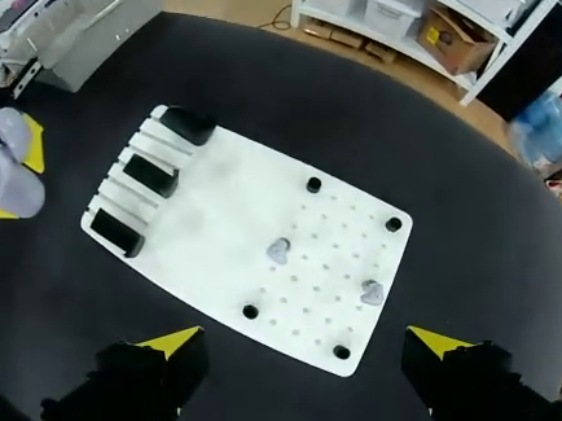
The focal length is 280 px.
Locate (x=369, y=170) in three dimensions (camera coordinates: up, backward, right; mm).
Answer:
(41, -259, 86)

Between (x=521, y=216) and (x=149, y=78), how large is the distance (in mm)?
512

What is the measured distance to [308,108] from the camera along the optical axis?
0.28 m

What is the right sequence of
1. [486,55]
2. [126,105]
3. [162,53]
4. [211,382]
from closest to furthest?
[211,382], [126,105], [162,53], [486,55]

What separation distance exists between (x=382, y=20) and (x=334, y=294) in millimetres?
1524

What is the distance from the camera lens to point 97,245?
228 mm

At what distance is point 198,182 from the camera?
9.60 inches

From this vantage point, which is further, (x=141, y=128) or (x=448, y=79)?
(x=448, y=79)

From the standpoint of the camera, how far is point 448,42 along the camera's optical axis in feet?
3.40

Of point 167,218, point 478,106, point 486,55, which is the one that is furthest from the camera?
point 478,106

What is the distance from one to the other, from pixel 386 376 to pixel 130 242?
0.25m

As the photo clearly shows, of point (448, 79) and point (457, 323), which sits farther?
point (448, 79)

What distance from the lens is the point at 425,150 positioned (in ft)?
0.89

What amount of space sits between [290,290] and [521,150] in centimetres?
178.3

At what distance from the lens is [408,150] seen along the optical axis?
26.9 cm

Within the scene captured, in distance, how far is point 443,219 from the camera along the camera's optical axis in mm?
244

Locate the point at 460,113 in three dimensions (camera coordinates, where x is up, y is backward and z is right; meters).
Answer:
(0.602, -1.280, 1.017)

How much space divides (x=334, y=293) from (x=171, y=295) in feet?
0.46

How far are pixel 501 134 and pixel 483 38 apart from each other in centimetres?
64.2

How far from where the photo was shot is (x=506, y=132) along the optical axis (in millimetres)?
1274

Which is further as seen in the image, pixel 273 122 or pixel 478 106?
pixel 478 106

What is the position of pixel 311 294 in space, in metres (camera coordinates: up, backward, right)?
(-0.068, -0.214, 0.024)

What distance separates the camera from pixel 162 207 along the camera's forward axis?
23.5cm
